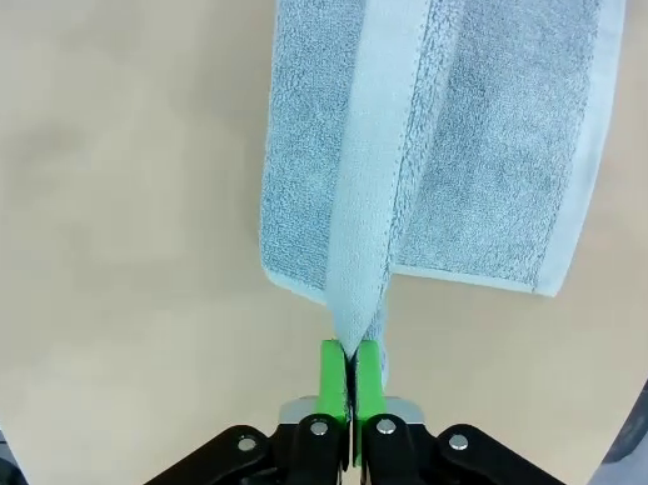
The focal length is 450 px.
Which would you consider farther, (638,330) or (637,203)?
(638,330)

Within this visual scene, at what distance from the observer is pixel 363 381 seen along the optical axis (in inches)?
5.10

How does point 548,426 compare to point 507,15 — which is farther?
point 548,426

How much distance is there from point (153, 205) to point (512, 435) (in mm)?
319

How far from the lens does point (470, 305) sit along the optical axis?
0.280 meters

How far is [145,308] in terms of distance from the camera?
28.9cm

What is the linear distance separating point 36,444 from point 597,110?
0.543 metres

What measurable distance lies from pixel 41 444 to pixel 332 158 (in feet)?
1.276

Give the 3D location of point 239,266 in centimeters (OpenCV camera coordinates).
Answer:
(-5.2, 1.5, 27.5)

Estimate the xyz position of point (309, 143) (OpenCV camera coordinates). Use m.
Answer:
(-0.008, -0.054, 0.244)

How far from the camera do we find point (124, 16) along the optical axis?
22.0 cm

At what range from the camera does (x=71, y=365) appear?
31.3 centimetres

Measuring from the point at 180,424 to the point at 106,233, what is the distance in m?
0.163

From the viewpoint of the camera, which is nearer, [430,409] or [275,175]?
[275,175]

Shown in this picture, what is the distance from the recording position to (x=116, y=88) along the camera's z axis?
0.236 m

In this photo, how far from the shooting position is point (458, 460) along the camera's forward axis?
94 millimetres

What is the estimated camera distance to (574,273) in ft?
0.884
